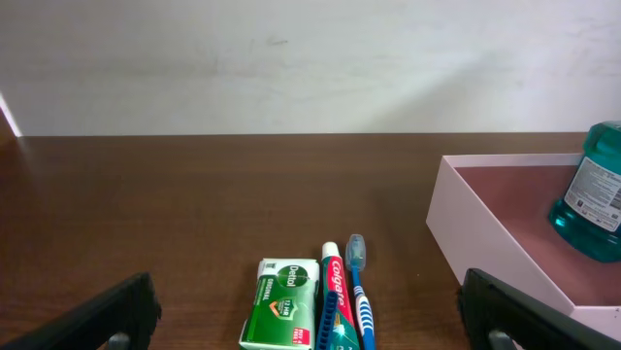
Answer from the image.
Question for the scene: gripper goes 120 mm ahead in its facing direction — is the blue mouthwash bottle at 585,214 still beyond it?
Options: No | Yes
Yes
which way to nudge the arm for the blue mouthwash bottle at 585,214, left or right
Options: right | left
right
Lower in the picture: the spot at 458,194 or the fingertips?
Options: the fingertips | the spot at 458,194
the fingertips
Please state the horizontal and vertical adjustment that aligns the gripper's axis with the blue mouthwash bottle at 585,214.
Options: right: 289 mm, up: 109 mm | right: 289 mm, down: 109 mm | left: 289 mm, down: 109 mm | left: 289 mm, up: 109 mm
right: 289 mm, down: 109 mm
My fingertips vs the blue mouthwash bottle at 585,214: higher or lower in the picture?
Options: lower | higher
lower
